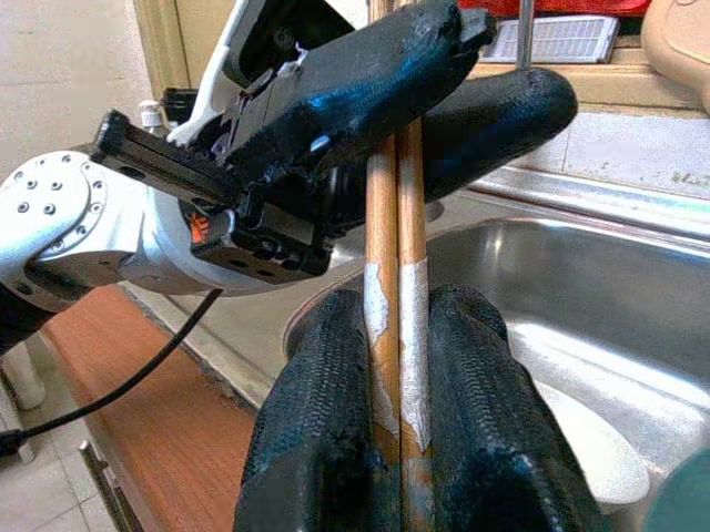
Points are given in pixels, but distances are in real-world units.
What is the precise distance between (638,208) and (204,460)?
1.615ft

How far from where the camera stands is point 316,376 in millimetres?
67

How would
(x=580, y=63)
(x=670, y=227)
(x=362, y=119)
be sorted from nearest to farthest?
1. (x=362, y=119)
2. (x=670, y=227)
3. (x=580, y=63)

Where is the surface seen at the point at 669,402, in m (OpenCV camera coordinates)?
(0.313, 0.142, 0.444)

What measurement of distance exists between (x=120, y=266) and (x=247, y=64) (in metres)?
0.10

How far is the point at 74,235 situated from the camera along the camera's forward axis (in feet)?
0.61

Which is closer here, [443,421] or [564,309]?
[443,421]

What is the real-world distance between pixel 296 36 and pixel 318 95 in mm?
85

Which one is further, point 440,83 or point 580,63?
point 580,63

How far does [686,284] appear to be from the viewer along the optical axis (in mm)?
424

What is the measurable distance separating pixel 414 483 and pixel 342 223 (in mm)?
87

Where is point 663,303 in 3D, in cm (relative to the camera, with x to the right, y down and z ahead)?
(30.6, 4.3, 44.1)

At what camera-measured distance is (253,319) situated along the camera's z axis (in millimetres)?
341

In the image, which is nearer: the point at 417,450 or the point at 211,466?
the point at 417,450

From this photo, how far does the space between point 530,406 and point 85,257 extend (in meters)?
0.19

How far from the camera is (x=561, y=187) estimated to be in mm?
553

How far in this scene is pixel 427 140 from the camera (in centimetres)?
11.7

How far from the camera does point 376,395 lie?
79 millimetres

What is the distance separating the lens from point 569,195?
0.54 metres

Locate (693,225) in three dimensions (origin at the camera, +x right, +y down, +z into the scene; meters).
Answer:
(0.343, -0.035, 0.451)

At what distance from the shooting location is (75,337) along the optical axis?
33.3cm

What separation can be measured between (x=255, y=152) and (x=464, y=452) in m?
0.08

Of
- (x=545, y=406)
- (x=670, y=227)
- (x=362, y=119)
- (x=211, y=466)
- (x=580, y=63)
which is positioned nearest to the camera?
(x=545, y=406)
